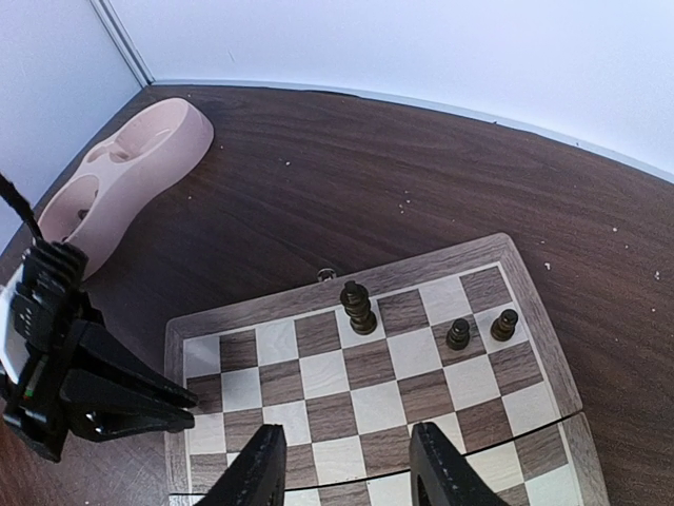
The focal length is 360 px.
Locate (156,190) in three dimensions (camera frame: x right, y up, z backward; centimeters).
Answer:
(-23.3, 7.5, -40.3)

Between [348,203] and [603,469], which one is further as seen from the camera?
[348,203]

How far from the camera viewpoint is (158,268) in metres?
0.34

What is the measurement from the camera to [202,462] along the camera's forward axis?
205 millimetres

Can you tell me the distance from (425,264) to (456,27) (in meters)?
0.26

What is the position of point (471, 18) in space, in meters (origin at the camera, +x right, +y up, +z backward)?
(0.134, 0.240, -0.301)

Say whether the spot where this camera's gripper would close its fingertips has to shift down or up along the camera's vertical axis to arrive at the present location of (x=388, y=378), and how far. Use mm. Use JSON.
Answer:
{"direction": "down", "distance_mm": 28}

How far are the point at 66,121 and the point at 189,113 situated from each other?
1.294 ft

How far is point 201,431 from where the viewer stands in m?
0.22

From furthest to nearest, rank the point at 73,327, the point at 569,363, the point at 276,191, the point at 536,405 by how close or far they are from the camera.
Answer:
the point at 276,191, the point at 569,363, the point at 536,405, the point at 73,327

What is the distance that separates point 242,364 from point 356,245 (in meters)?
0.14

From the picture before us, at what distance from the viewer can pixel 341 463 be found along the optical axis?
19.3cm

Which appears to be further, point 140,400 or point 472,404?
point 472,404

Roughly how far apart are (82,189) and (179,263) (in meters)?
0.23

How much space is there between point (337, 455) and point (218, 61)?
1.992 feet

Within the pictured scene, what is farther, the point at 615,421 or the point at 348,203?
the point at 348,203

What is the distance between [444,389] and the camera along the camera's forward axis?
0.21 metres

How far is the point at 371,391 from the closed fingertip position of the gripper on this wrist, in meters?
0.13

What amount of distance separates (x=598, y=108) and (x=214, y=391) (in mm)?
454

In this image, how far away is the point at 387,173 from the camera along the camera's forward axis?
34.6cm

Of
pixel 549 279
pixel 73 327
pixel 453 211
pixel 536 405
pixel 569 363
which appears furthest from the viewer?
pixel 453 211

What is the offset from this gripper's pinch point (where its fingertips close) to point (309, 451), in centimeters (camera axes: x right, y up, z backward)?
(-2.2, -7.2, -10.8)

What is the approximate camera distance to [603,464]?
0.555ft

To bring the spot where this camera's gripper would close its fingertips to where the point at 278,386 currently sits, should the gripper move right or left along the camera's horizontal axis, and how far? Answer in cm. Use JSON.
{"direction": "left", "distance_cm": 4.5}

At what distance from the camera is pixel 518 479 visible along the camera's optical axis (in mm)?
164

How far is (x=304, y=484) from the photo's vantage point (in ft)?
0.62

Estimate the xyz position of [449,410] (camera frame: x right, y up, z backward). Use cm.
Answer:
(6.6, -9.8, -19.8)
